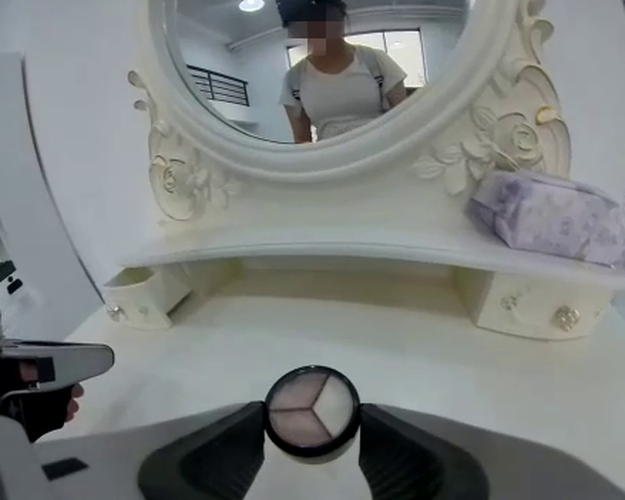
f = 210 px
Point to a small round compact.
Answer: [312, 410]
